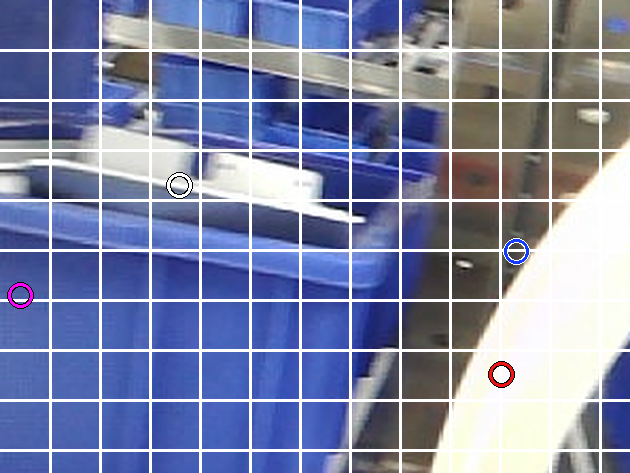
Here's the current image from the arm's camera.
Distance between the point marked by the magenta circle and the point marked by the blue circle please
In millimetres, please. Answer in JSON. {"result_mm": 272}
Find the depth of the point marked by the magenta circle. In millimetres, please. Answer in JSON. {"result_mm": 542}
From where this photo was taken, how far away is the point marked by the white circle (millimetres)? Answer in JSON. {"result_mm": 625}
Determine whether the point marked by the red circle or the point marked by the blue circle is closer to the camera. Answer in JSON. {"result": "point marked by the red circle"}
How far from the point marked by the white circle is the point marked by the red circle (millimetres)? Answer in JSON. {"result_mm": 541}
